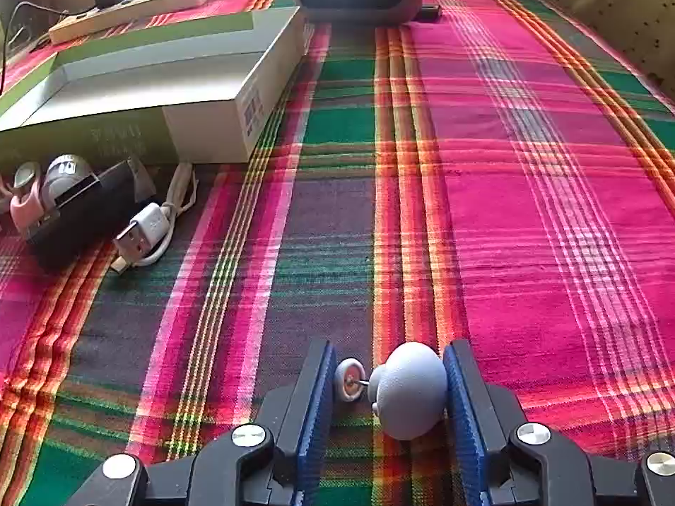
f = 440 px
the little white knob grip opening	0.8 inches.
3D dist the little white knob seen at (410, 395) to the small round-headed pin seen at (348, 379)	1.0 inches.
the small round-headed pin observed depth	4.7 inches.
